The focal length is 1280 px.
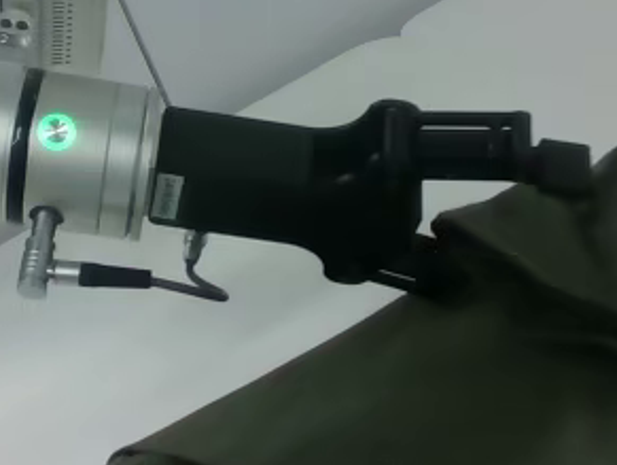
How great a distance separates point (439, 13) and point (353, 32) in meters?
0.07

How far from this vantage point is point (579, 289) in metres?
0.52

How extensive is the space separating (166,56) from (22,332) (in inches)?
9.82

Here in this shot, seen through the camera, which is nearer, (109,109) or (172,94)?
(109,109)

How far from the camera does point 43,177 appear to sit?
46.6 centimetres

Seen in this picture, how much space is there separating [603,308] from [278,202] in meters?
0.13

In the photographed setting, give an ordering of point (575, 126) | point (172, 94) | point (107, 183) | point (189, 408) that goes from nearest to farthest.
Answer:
point (107, 183) < point (189, 408) < point (575, 126) < point (172, 94)

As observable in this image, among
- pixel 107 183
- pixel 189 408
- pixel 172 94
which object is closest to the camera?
pixel 107 183

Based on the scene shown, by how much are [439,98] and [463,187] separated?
0.12 m

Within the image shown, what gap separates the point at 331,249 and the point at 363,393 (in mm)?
57

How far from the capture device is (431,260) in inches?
21.37

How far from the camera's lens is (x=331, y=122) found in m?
0.80

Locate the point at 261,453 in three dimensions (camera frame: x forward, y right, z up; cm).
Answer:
(50.5, -1.8, -8.5)

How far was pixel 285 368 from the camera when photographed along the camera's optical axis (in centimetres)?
54.8

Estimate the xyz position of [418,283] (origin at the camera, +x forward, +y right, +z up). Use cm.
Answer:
(54.5, 4.6, -2.1)

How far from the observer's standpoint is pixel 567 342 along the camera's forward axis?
19.34 inches

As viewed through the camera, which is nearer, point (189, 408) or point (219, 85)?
point (189, 408)

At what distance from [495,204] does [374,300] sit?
0.07 m

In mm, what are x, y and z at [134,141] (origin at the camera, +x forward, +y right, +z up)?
(473, -64, 34)

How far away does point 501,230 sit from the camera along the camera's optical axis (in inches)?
22.65

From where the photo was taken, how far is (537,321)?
1.673 feet

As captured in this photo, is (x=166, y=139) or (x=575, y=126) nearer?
(x=166, y=139)

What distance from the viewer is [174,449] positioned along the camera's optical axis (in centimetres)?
52.4
